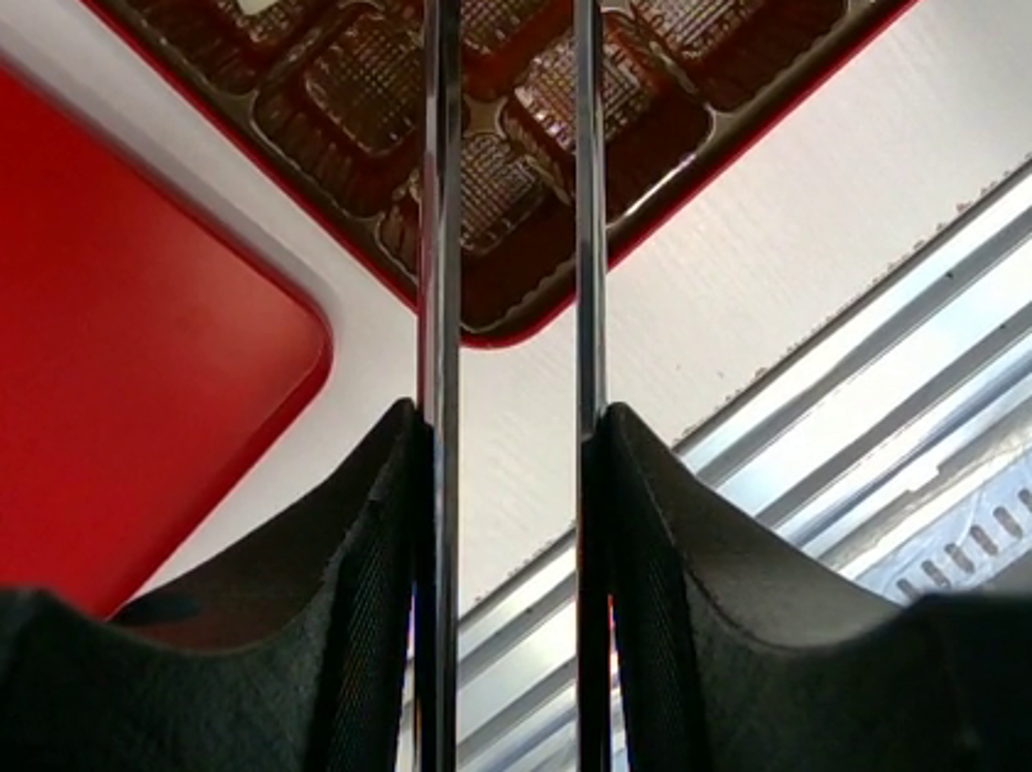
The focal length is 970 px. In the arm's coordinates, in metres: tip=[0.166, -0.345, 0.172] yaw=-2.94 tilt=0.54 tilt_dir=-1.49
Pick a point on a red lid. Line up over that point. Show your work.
Red lid: at (15, 366)
Where the gripper would land: (478, 212)
Error right in the picture ≈ -0.148 m
Error up in the picture ≈ -0.052 m
Picture right, in the arm's axes = (cos(yaw), sin(yaw)) = (cos(-2.94), sin(-2.94)) = (-0.980, -0.200)
Picture up, in the arm's axes = (-sin(yaw), cos(yaw)) = (0.200, -0.980)
Move = error right · picture right + error up · picture up = -0.148 · (-0.980, -0.200) + (-0.052) · (0.200, -0.980) = (0.135, 0.081) m
New position = tip + move = (0.166, -0.345) + (0.135, 0.081) = (0.301, -0.264) m
Distance to move = √(0.135² + 0.081²) = 0.157 m
Lined up already (within 0.02 m)? 0.157 ≥ 0.02, so no
